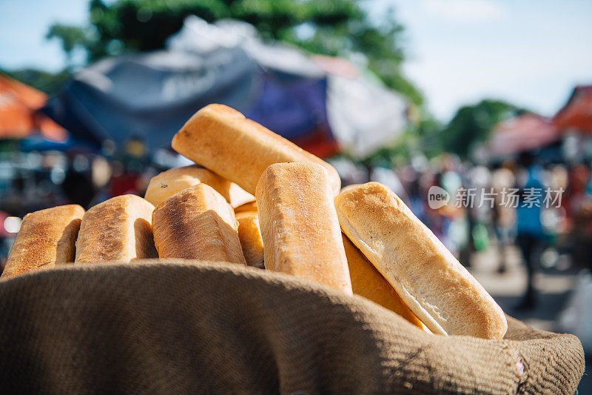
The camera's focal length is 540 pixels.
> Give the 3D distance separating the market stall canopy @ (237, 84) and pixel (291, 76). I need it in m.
0.511
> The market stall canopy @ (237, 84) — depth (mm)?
4018
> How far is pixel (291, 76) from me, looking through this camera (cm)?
431.4
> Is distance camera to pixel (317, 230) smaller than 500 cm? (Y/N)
Y
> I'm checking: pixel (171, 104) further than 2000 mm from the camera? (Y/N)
Y
